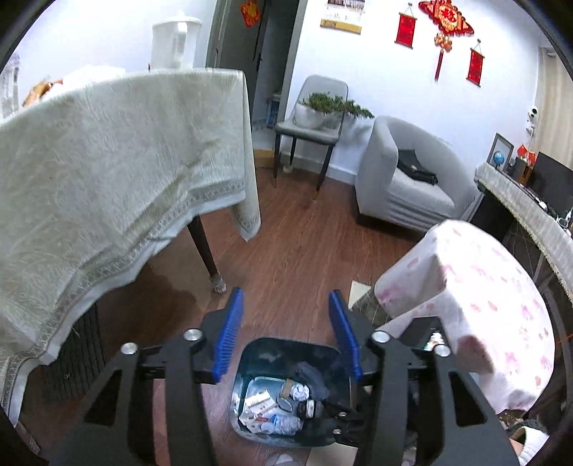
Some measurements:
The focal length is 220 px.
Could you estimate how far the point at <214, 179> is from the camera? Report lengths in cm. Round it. ~41 cm
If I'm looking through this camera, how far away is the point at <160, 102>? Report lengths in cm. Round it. ~22 cm
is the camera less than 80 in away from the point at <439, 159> Yes
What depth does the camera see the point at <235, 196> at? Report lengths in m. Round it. ~0.47 m
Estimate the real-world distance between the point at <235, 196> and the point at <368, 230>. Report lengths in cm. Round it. ~103 cm
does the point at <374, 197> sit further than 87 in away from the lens No
